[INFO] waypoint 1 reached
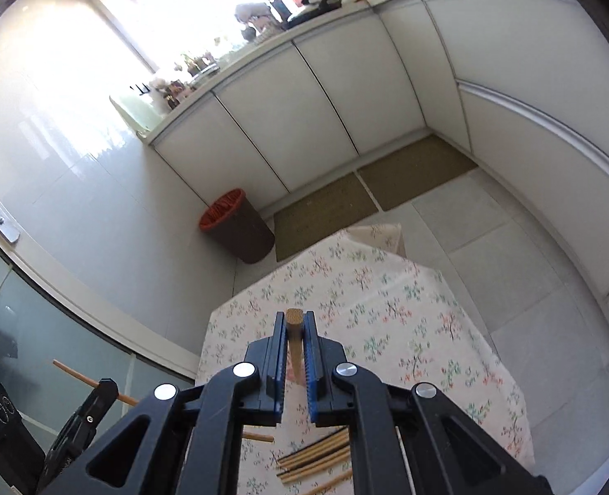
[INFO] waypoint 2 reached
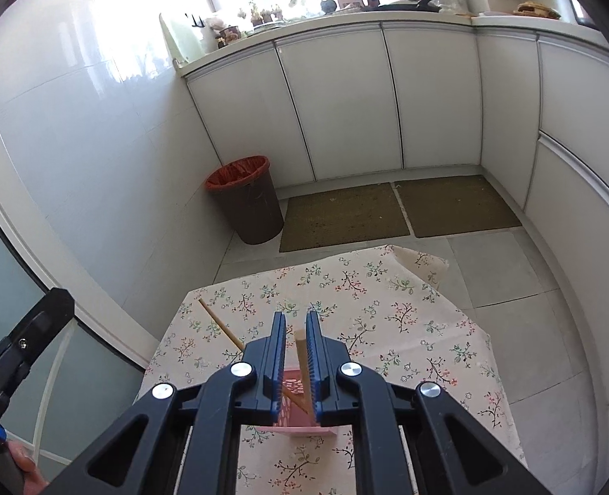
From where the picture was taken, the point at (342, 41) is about 69.2 cm away.
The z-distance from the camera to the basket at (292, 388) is 26.7 cm.
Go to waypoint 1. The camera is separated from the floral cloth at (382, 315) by 44.7 cm.
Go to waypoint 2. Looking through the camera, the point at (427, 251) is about 79.1 cm away.
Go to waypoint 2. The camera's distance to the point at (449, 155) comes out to 96.3 cm.
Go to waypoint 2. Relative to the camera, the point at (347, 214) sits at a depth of 103.8 cm.
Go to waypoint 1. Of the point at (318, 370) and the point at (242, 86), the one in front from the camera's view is the point at (318, 370).
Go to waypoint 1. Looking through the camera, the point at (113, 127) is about 77.8 cm away.
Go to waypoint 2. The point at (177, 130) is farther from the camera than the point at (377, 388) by 71.9 cm.
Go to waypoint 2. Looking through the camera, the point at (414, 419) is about 5.9 cm away.
